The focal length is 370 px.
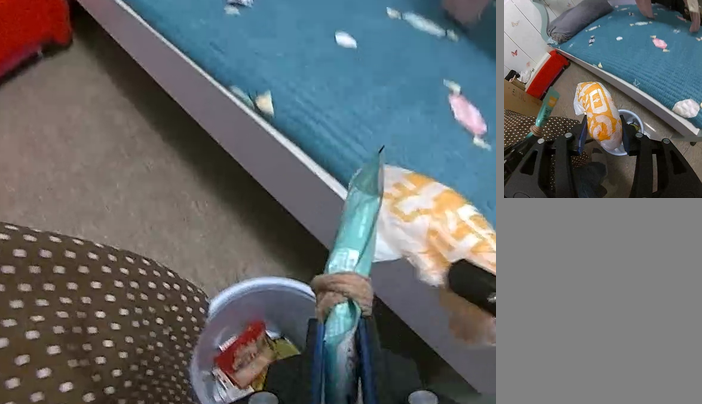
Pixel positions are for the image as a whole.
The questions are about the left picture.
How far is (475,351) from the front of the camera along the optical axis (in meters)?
0.399

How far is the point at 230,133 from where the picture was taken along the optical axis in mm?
606

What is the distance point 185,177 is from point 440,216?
811 millimetres

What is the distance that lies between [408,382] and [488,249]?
11.7cm

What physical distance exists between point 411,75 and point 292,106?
24.7 cm

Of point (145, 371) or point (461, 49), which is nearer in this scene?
point (145, 371)

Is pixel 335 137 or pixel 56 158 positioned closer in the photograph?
pixel 335 137

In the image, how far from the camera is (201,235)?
858mm

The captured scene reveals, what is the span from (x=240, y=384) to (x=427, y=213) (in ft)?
1.829

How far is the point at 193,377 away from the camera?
451 mm

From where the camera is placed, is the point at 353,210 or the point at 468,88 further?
the point at 468,88

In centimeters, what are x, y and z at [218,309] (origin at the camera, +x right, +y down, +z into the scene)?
(-4.6, 15.6, 52.5)

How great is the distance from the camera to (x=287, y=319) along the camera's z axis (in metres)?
0.628

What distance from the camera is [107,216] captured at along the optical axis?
2.857 ft

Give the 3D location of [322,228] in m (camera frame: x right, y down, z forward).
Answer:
(0.111, 0.039, 0.537)

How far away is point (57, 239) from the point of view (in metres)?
0.179

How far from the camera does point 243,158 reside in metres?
0.615
